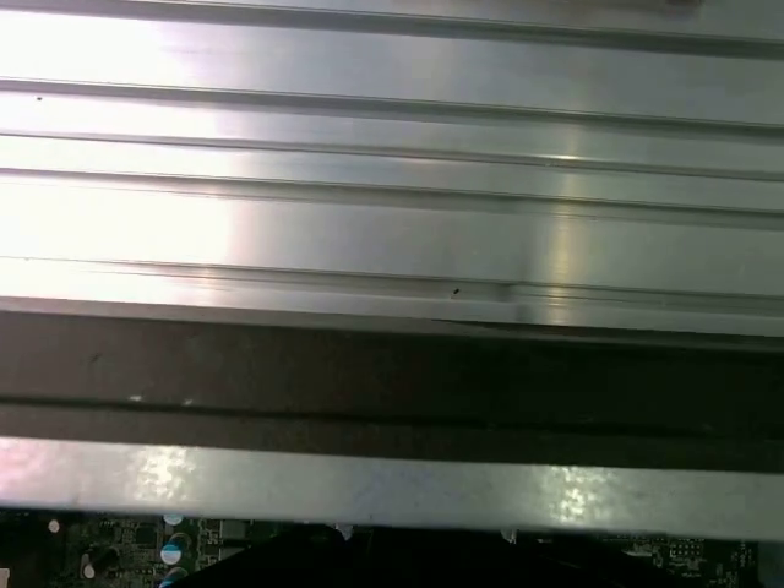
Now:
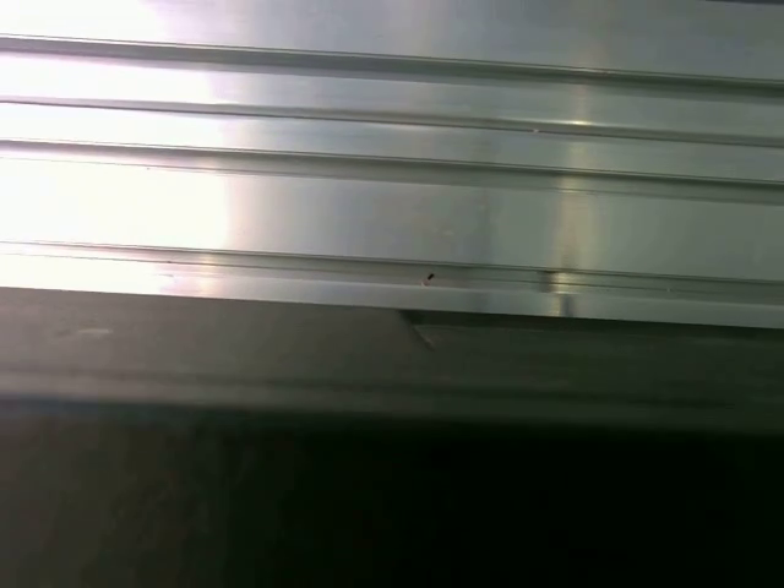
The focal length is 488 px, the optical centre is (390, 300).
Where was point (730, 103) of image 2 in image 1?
[712, 143]
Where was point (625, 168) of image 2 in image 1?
[624, 198]
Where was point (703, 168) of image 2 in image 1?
[691, 198]
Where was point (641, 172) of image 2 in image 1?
[638, 201]
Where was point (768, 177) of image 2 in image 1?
[747, 205]
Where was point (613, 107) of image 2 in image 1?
[613, 146]
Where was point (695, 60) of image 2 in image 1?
[681, 107]
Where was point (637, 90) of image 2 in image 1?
[633, 131]
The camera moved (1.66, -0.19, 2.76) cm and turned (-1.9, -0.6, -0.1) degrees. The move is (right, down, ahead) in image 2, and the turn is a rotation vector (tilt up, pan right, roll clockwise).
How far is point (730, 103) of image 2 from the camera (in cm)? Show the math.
In image 1: (712, 143)
Lens distortion: small
With the camera's turn undone = (712, 143) rotated by (1.9, 0.6, 0.1) degrees = (723, 124)
Parallax in y = 124 − 103 = 21 px
Pixels from centre = 124 − 300 = -176 px
Depth = (focal length × move down − pixels from centre × move ahead) / parallax = (488 × (-0.19) − (-176) × 2.76) / 21 = (-92.72 − (-485.76)) / 21 = 393.04 / 21 = 18.7 cm
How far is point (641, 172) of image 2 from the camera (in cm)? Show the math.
In image 1: (638, 201)
Lens distortion: small
With the camera's turn undone = (638, 201) rotated by (1.9, 0.6, 0.1) degrees = (647, 184)
Parallax in y = 184 − 172 = 12 px
Pixels from centre = 184 − 300 = -116 px
Depth = (focal length × move down − pixels from centre × move ahead) / parallax = (488 × (-0.19) − (-116) × 2.76) / 12 = (-92.72 − (-320.16)) / 12 = 227.44 / 12 = 19.0 cm
